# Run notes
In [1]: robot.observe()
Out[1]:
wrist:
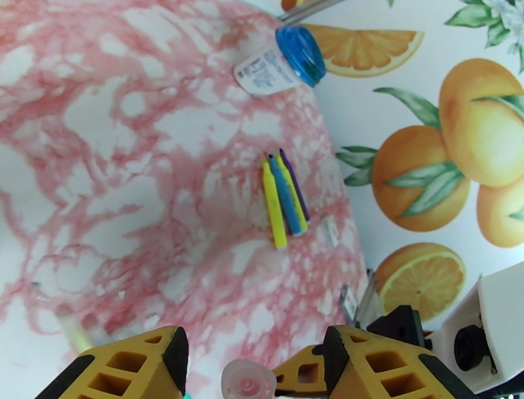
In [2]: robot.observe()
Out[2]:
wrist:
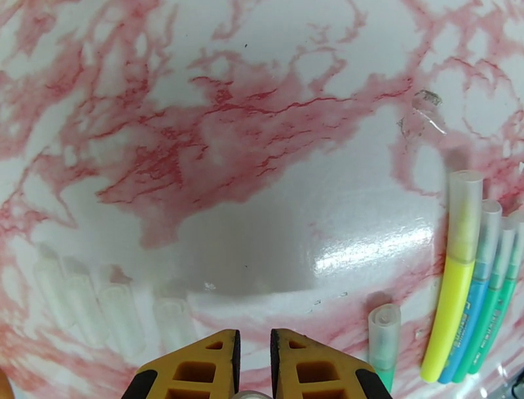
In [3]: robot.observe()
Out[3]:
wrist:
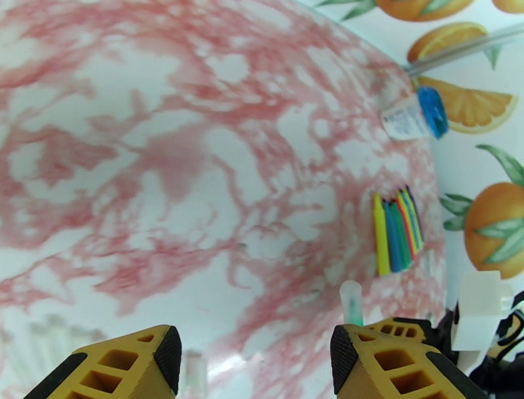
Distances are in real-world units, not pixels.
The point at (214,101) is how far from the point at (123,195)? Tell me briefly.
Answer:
The distance is about 11.8 cm.
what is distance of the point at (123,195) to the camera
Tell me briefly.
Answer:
18.5 cm, roughly.
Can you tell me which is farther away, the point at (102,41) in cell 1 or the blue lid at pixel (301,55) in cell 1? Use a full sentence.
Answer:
My answer is the blue lid at pixel (301,55) in cell 1.
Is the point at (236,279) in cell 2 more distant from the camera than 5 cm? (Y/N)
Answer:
Y
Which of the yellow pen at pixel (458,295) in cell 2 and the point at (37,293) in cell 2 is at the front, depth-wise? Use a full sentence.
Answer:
Pretty sure it's the yellow pen at pixel (458,295) in cell 2.
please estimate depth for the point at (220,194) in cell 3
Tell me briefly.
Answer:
It's about 23.3 cm away.
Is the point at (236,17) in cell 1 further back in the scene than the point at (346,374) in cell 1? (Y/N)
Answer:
Y
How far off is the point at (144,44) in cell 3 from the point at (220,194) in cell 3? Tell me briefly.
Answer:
They're about 15.6 cm apart.
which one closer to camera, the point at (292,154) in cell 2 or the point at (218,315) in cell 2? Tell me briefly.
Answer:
Looks like the point at (292,154) in cell 2.
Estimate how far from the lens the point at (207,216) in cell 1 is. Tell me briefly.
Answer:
28.3 cm or so.
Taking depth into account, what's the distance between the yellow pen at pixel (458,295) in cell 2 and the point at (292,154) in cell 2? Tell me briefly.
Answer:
Straight line: 9.9 cm.
